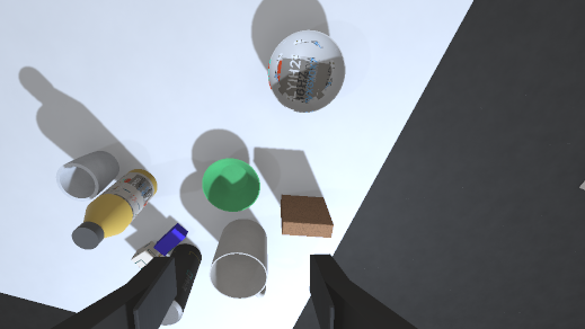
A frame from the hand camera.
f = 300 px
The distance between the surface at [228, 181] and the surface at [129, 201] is 147 mm.
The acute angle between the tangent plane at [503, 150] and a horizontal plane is 0 degrees.
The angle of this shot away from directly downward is 20 degrees.
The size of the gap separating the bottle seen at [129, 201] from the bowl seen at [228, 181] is 82 mm.
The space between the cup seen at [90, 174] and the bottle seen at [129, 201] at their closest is 7 mm.
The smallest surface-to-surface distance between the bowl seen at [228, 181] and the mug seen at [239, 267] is 32 mm.
